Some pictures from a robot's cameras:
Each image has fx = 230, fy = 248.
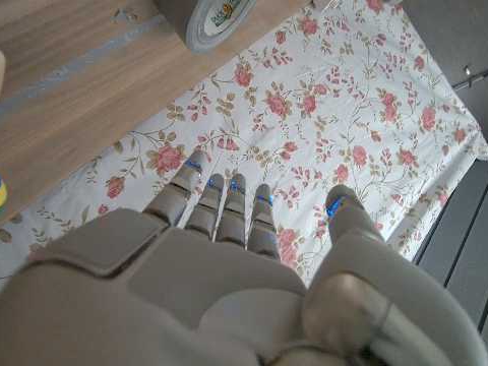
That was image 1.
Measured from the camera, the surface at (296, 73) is 686mm away.
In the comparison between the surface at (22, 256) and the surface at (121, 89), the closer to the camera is the surface at (121, 89).
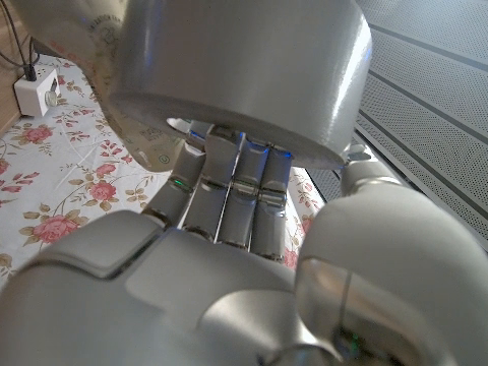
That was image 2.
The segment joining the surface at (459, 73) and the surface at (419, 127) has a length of 246mm.
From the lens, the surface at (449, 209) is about 1003mm away.
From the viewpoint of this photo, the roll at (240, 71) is 71mm away.
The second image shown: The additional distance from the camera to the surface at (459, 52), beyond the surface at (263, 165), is 866mm.
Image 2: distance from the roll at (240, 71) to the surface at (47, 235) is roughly 480mm
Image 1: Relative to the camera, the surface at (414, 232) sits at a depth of 763mm.
